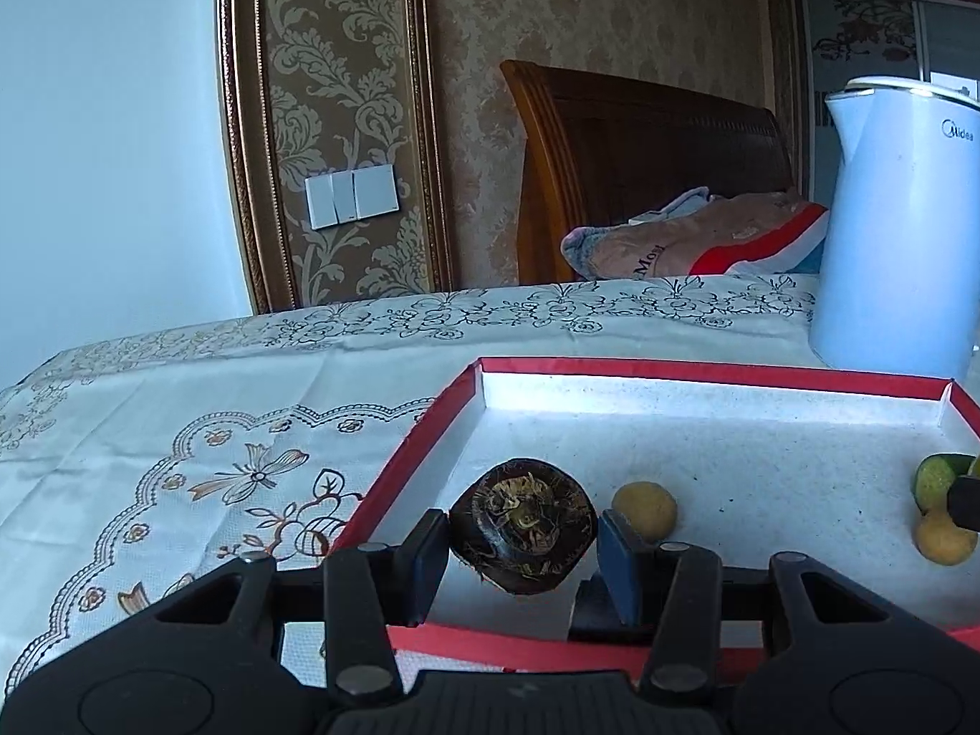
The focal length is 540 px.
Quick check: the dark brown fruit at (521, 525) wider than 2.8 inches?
No
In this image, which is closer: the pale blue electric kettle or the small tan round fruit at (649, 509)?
The small tan round fruit, I think.
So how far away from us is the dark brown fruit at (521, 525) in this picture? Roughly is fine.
Roughly 6 inches.
